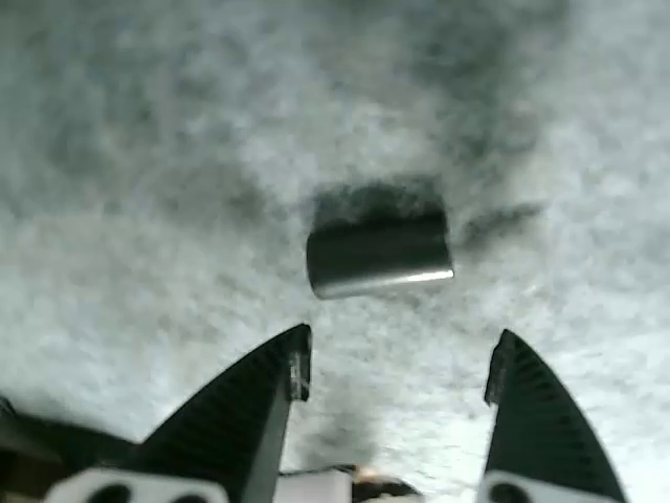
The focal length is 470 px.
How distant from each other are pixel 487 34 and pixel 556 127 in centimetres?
2.6

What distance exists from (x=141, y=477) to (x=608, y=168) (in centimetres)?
10.9

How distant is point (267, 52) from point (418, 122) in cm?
3.3

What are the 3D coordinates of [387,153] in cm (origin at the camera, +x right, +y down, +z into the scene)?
(0.9, -2.2, 10.4)

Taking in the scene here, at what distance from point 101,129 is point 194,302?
60 millimetres

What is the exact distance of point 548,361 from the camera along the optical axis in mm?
163

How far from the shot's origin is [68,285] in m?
0.141

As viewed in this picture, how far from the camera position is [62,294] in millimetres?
144

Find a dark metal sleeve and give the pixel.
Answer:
[379, 255]

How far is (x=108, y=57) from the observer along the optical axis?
0.295 ft

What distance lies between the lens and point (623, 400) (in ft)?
0.603

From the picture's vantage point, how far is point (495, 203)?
0.113 metres

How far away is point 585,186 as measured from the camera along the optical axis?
0.109m

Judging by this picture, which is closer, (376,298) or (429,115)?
(429,115)

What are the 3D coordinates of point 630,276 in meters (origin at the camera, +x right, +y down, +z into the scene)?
(0.079, 0.007, 0.131)

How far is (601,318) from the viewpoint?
14.6cm

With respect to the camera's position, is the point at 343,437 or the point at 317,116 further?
the point at 343,437
